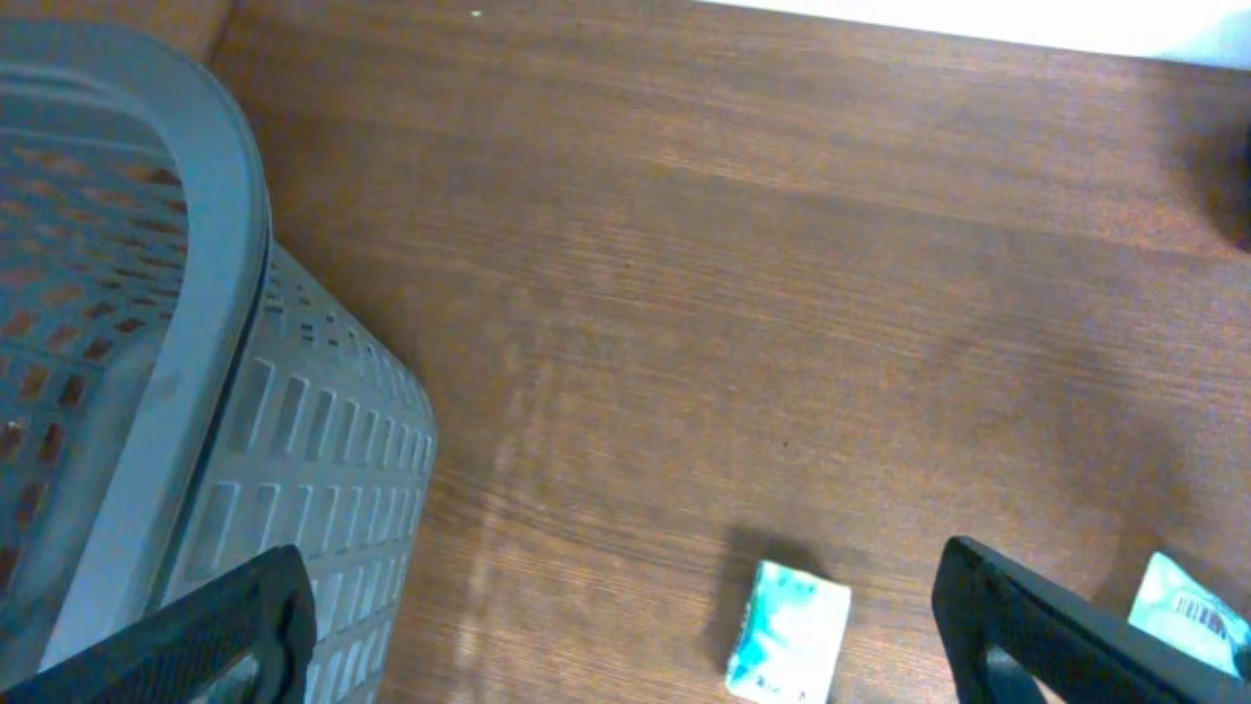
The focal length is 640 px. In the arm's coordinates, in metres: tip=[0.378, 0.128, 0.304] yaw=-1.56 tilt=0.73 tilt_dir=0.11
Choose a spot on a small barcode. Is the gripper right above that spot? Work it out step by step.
Small barcode: pixel (1187, 605)
Going straight down, the gripper lands at: (668, 543)
Error right in the image ≈ 0.297 m
Error up in the image ≈ -0.031 m
Image right, in the arm's axes = (cos(yaw), sin(yaw)) = (cos(-1.56), sin(-1.56)) = (0.011, -1.000)
Image up, in the arm's axes = (-sin(yaw), cos(yaw)) = (1.000, 0.011)
Move = error right * image right + error up * image up = 0.297 * (0.011, -1.000) + (-0.031) * (1.000, 0.011) = (-0.028, -0.297) m
Goal = tip + move = (0.378, 0.128) + (-0.028, -0.297) = (0.350, -0.169) m
Length of the move = sqrt((-0.028)^2 + (-0.297)^2) = 0.298 m
Lined up (within 0.02 m)? 0.298 >= 0.02, so no
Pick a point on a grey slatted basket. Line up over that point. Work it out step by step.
Grey slatted basket: pixel (219, 421)
Going straight down, the gripper lands at: (668, 543)
Error right in the image ≈ -0.103 m
Error up in the image ≈ 0.031 m
Image right, in the arm's axes = (cos(yaw), sin(yaw)) = (cos(-1.56), sin(-1.56)) = (0.011, -1.000)
Image up, in the arm's axes = (-sin(yaw), cos(yaw)) = (1.000, 0.011)
Move = error right * image right + error up * image up = -0.103 * (0.011, -1.000) + 0.031 * (1.000, 0.011) = (0.030, 0.103) m
Goal = tip + move = (0.378, 0.128) + (0.030, 0.103) = (0.408, 0.231) m
Length of the move = sqrt(0.030^2 + 0.103^2) = 0.107 m
Lined up before moving (within 0.02 m)? 0.107 >= 0.02, so no
